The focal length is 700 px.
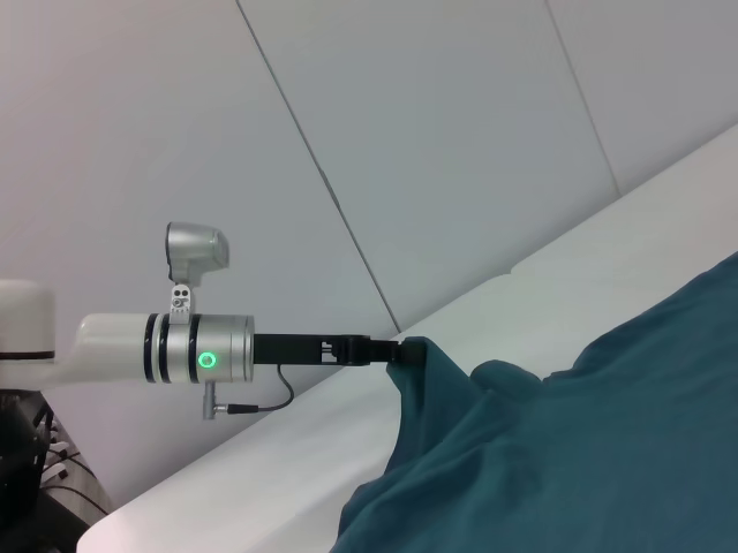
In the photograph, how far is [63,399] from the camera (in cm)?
79.8

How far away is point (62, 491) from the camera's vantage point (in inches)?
99.47

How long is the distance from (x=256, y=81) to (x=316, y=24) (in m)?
0.100

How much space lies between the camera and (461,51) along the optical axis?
0.900 metres

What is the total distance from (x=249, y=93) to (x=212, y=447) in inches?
16.77

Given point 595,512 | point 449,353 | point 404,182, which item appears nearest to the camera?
point 595,512

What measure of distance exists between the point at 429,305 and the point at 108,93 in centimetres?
46.2

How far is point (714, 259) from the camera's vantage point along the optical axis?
66.7 cm

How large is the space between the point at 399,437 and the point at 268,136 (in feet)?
1.354

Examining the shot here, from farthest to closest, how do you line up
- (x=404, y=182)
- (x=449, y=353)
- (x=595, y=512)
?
(x=404, y=182), (x=449, y=353), (x=595, y=512)

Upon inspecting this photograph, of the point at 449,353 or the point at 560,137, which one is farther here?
the point at 560,137

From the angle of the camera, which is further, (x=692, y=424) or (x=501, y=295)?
(x=501, y=295)

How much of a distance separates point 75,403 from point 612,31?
0.840 metres

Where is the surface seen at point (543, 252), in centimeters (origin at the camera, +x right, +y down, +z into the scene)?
(22.2, -3.5, 92.5)

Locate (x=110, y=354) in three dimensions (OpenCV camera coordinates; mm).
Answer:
(-201, 57, 534)

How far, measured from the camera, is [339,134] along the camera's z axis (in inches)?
33.91

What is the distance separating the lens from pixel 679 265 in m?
0.691

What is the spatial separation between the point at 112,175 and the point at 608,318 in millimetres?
544

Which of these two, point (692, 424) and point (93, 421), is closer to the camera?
point (692, 424)

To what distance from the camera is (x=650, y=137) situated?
3.330 feet

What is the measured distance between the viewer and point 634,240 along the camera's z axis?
813mm

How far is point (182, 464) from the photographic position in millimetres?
847

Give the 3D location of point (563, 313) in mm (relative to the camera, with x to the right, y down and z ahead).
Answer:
(192, 35, 716)
